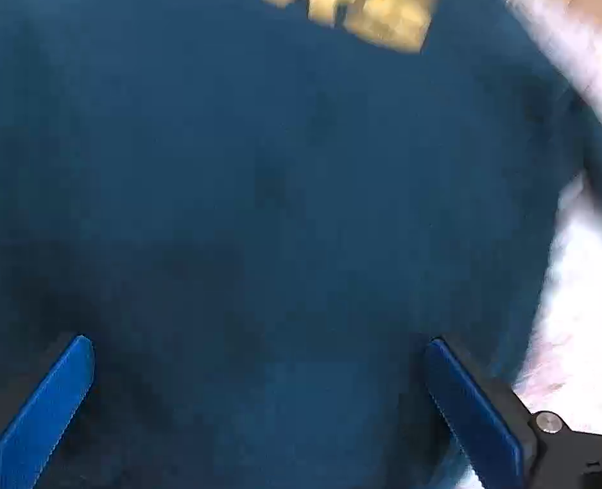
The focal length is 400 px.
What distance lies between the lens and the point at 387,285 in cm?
13.6

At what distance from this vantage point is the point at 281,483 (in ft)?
0.343

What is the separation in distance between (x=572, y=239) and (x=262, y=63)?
18.9 cm

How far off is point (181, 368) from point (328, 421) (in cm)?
4.8

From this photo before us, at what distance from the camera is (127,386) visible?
105mm

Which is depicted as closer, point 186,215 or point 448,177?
point 186,215

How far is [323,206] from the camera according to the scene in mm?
142

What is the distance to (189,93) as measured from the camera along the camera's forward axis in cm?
14.7

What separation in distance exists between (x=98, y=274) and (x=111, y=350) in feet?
0.084

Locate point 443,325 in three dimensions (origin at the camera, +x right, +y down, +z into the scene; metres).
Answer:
(0.052, 0.030, 0.135)

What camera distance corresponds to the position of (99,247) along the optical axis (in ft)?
0.389

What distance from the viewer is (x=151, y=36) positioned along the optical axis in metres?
0.155

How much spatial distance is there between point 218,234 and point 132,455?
0.077 meters

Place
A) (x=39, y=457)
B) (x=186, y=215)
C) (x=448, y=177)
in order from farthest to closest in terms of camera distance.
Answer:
(x=448, y=177), (x=186, y=215), (x=39, y=457)

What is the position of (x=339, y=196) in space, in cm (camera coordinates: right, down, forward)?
(1.4, -1.7, 14.5)

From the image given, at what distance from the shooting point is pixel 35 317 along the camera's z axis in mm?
105

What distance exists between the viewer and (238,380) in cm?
11.4

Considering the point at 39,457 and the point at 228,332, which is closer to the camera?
the point at 39,457

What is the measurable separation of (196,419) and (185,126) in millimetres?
105

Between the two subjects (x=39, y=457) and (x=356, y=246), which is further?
(x=356, y=246)

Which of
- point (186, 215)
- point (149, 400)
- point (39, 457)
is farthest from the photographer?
point (186, 215)

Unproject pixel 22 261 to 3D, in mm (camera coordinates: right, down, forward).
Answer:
(-94, 7, 110)
